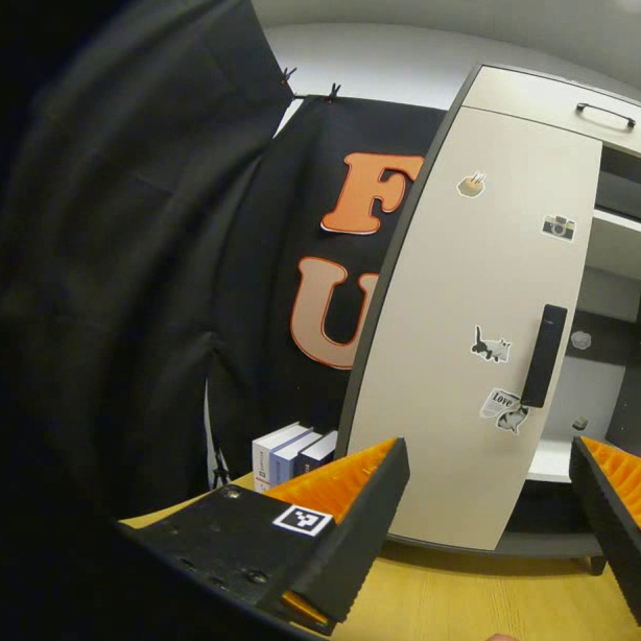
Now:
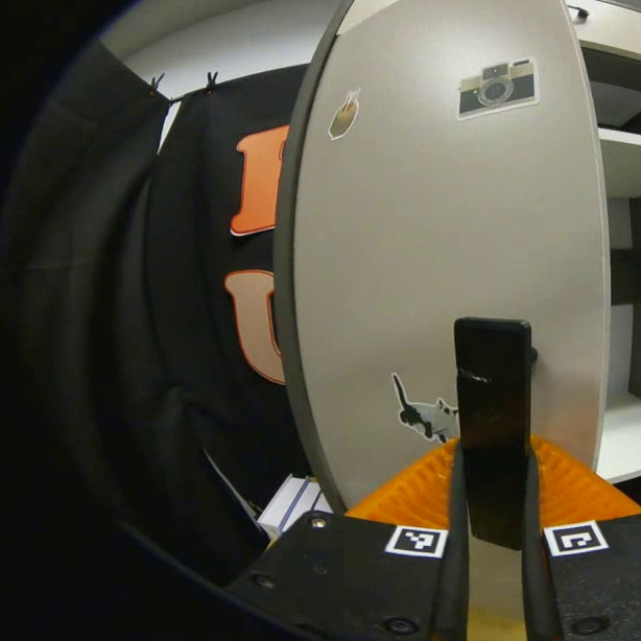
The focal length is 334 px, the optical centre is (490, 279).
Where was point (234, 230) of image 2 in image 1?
[324, 224]
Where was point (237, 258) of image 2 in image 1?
[317, 247]
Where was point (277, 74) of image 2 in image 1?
[390, 107]
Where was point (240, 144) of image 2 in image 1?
[348, 157]
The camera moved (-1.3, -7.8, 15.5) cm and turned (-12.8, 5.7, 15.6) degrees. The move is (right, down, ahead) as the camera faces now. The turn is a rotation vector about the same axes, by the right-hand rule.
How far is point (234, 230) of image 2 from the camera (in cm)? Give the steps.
Match in image 1: (324, 224)
Lens distortion: too large to triangulate
Depth by eye ≈ 61.0 cm
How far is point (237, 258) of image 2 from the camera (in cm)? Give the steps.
Match in image 1: (317, 247)
Lens distortion: too large to triangulate
Depth by eye ≈ 61.7 cm
